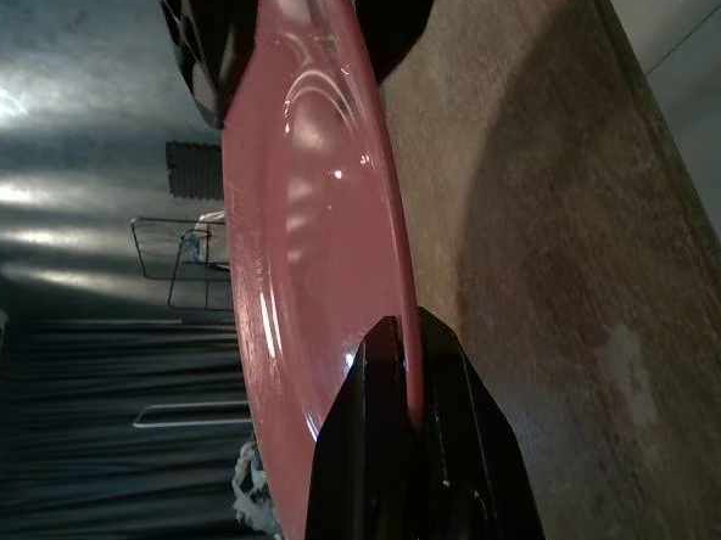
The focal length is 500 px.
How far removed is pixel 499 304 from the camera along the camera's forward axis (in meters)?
0.233

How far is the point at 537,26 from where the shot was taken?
0.212 m

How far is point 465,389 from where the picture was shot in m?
0.078

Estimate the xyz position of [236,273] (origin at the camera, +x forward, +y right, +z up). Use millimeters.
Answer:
(249, -61, -1)

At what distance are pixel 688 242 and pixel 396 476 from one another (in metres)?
0.124

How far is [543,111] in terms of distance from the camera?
0.206m

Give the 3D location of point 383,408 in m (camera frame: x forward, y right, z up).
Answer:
(0.075, 0.003, -0.020)

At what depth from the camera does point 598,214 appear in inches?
6.93

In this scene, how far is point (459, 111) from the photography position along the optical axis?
0.909ft

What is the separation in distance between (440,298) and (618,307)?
131mm

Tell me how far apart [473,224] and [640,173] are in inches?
4.06

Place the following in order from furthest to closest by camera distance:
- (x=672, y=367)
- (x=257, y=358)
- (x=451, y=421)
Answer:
(x=257, y=358) > (x=672, y=367) > (x=451, y=421)

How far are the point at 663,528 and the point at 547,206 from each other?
0.116 meters

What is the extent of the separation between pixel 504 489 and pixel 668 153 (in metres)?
0.133

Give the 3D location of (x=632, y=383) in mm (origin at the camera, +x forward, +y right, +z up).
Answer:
(160, 86, -36)

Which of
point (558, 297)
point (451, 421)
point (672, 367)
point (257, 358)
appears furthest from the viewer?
point (257, 358)

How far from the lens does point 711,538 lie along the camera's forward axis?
13.5 cm

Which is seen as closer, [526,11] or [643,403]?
[643,403]

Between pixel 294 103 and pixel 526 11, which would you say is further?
pixel 526 11

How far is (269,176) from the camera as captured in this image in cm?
20.2

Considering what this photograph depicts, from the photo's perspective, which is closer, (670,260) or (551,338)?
(670,260)

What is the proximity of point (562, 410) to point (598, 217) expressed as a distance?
0.073 meters

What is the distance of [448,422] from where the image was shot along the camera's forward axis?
0.072m
